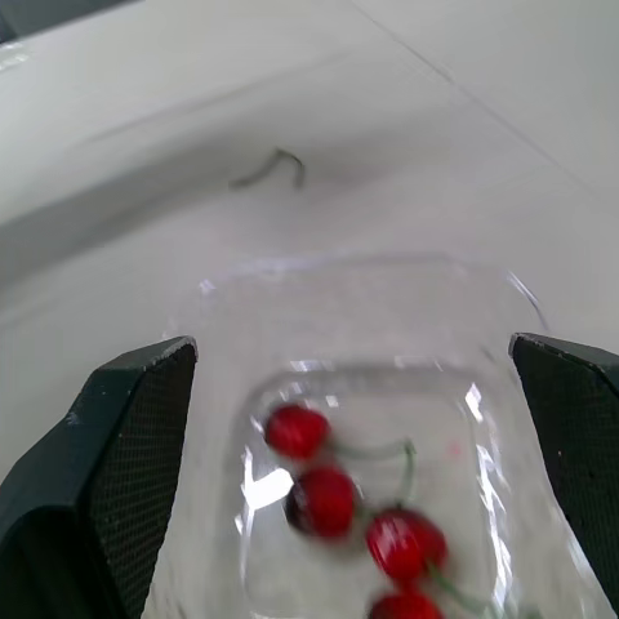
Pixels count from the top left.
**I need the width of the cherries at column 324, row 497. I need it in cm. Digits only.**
2

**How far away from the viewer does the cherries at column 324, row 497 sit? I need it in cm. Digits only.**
20

